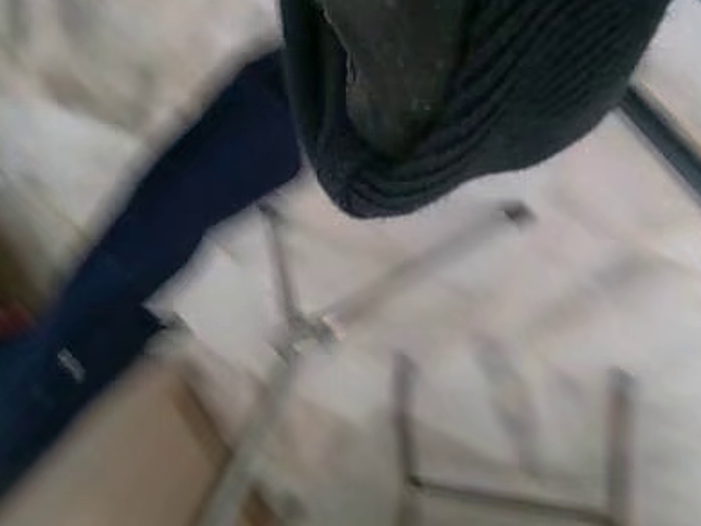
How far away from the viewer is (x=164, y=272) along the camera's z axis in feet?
1.705

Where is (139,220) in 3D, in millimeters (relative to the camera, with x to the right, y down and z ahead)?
(-142, -30, 501)

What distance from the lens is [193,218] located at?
0.523 metres

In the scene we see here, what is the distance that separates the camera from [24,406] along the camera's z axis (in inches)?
20.33

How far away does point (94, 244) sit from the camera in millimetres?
493

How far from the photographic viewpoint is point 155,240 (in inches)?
19.87

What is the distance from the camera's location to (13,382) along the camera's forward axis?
0.514 meters

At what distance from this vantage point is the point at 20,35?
1.299 metres

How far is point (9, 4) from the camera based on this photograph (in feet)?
4.145

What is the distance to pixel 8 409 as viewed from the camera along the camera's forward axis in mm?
511

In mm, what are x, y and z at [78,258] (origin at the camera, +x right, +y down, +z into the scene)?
(-180, -4, 493)

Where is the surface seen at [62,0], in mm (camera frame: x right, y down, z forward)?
(-475, -435, 1203)
